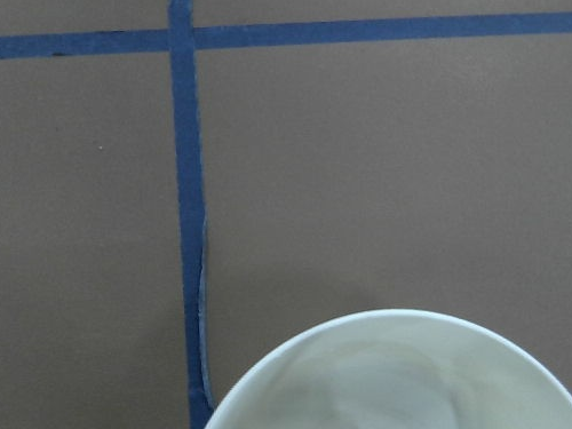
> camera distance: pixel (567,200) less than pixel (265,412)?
no
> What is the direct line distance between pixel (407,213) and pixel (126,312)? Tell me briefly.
approx 0.111m
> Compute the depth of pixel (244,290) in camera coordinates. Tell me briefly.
About 0.194m.
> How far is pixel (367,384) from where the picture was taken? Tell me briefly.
I'd estimate 0.182m.
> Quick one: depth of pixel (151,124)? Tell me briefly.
It's about 0.208m away.
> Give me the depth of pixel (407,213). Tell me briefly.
Roughly 0.205m.
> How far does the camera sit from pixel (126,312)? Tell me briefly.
I'd estimate 0.190m.
